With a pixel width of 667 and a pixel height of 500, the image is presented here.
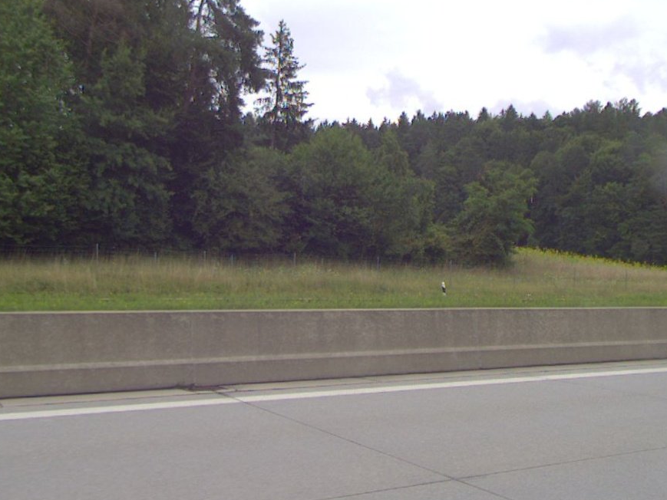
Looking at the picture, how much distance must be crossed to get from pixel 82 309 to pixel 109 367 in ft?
2.52

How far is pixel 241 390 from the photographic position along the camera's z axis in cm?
891

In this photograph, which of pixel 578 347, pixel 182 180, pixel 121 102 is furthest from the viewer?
pixel 182 180

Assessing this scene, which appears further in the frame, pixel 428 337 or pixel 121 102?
pixel 121 102

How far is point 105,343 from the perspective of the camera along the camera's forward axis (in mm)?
9246

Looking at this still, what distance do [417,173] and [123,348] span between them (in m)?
44.2

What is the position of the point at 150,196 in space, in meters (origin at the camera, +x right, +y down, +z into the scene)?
(-10.70, -3.01, 43.69)

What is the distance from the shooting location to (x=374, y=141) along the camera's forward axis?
52037 mm

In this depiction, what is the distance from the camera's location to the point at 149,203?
42842 mm

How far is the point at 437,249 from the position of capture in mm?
55573

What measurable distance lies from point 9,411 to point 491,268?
5107 cm

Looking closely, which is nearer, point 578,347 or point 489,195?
point 578,347

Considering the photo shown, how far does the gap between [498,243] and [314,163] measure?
53.4 ft

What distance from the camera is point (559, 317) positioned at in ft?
45.3

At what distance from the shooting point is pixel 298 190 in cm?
4964

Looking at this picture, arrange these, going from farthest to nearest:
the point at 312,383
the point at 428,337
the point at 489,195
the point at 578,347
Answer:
1. the point at 489,195
2. the point at 578,347
3. the point at 428,337
4. the point at 312,383

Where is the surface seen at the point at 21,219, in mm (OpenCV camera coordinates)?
(-15733, -1469, 37369)

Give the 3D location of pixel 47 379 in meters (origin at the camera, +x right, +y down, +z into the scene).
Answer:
(-3.43, 1.49, 8.83)

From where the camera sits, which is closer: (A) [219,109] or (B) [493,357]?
(B) [493,357]

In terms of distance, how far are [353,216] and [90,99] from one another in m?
19.4

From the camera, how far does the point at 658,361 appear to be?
13.2 meters

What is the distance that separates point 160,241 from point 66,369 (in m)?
36.7

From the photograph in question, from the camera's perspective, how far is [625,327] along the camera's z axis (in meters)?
14.8
